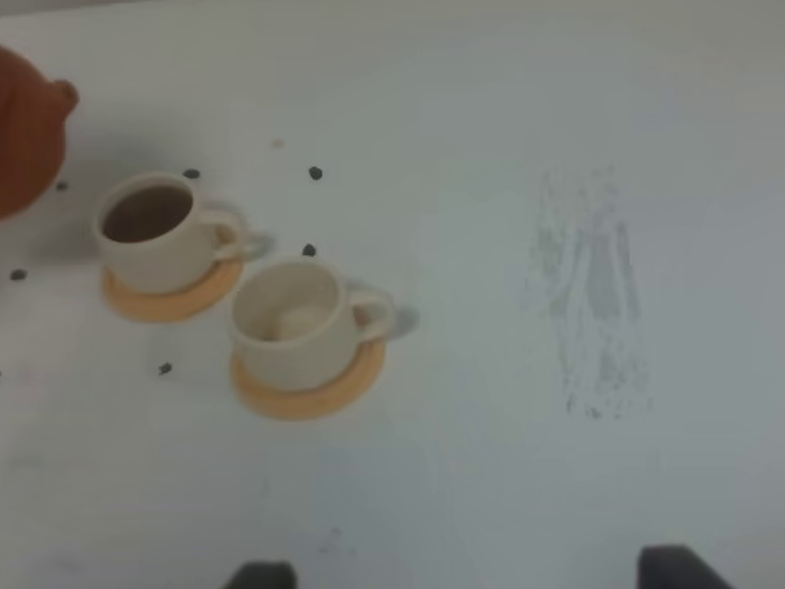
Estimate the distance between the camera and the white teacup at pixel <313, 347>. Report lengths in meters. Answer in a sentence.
From the lens, the white teacup at pixel <313, 347> is about 0.427 m away.
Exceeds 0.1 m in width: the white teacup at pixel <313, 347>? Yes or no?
No.
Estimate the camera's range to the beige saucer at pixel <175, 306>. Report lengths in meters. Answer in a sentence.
Measured from the camera, the beige saucer at pixel <175, 306> is 0.497 m away.
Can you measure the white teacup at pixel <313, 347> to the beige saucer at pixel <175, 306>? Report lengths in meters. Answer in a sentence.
A string stretched from the white teacup at pixel <313, 347> to the beige saucer at pixel <175, 306> would measure 0.106 m.
